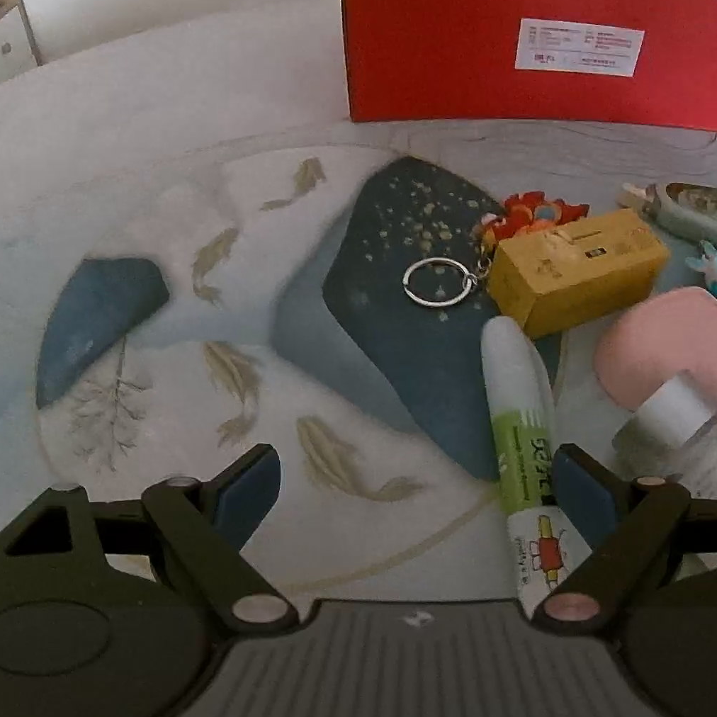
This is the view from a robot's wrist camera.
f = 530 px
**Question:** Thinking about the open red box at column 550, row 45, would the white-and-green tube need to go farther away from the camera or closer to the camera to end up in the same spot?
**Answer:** Farther

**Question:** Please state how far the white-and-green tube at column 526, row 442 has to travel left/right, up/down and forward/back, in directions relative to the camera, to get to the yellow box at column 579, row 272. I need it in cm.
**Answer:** Right by 2.7 cm / up by 5.8 cm / forward by 3.0 cm

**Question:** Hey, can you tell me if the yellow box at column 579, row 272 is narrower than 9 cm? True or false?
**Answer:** True

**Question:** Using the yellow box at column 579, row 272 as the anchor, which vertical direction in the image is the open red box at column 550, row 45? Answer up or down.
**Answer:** Up

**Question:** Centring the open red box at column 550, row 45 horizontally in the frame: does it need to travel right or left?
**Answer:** Left

